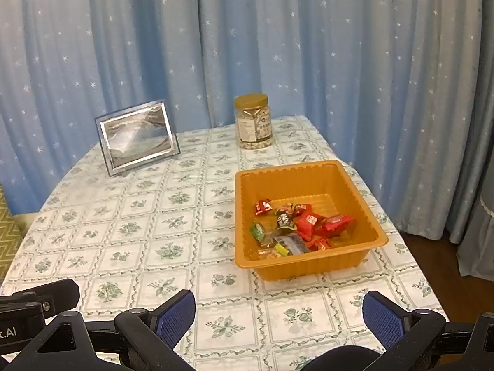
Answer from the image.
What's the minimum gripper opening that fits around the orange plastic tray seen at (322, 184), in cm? 21.6 cm wide.
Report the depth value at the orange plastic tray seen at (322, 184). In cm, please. It's 63.7 cm away.
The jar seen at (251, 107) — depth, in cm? It's 79.2 cm away.
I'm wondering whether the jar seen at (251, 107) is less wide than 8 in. Yep.
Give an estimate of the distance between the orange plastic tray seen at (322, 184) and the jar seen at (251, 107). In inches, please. ~12.6 in
